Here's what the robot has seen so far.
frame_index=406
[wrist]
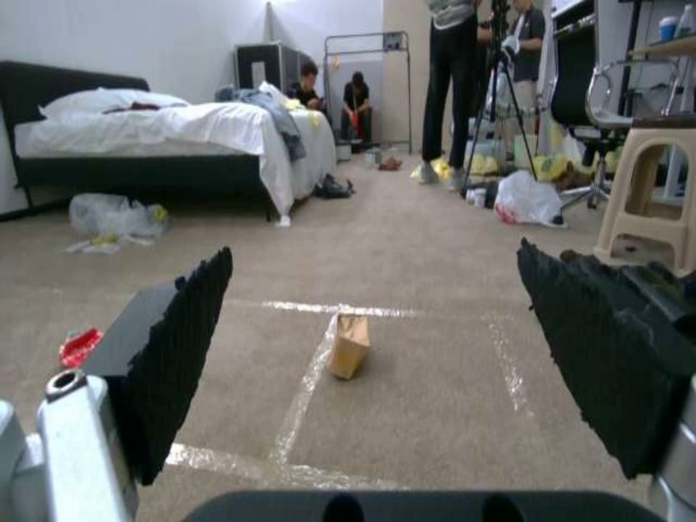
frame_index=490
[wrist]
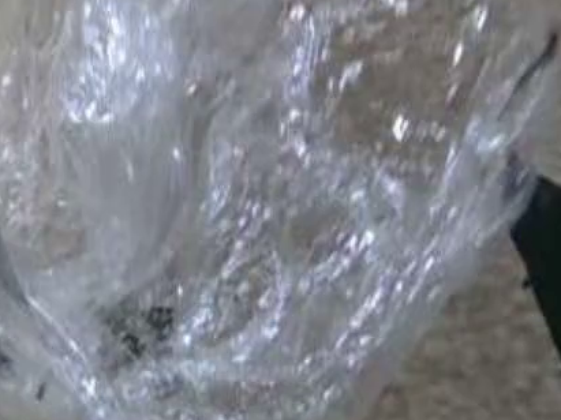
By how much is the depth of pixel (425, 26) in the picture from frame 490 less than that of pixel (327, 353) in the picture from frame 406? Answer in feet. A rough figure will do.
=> 3
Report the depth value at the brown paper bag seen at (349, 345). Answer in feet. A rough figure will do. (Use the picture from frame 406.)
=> 3
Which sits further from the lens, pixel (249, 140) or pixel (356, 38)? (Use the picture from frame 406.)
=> pixel (356, 38)
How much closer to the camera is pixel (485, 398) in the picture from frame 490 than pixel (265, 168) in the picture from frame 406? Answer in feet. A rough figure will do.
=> 7
